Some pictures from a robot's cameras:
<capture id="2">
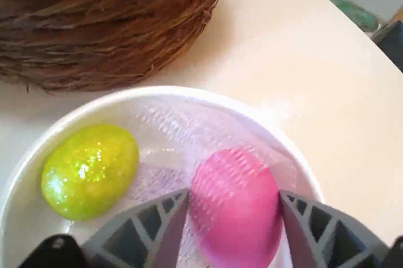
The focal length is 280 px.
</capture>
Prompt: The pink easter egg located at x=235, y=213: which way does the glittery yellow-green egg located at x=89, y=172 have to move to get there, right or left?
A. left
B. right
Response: B

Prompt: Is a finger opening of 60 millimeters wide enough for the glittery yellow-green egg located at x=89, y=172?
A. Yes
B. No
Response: A

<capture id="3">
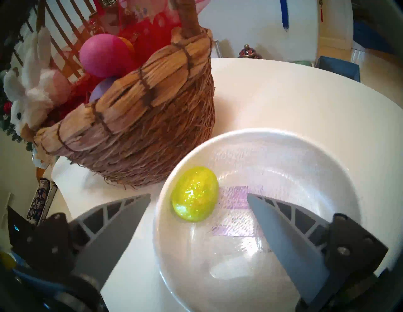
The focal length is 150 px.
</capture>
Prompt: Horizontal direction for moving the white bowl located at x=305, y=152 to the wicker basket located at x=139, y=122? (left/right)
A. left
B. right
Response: A

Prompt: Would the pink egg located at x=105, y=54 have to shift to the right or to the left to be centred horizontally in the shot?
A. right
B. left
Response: A

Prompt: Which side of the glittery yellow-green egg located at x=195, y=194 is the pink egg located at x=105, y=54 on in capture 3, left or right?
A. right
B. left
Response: B

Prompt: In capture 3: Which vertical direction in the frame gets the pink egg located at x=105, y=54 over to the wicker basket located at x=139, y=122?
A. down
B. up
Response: A

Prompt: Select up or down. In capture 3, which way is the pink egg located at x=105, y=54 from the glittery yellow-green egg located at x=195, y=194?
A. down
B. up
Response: B

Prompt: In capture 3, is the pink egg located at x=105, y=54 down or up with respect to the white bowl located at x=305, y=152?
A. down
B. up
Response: B

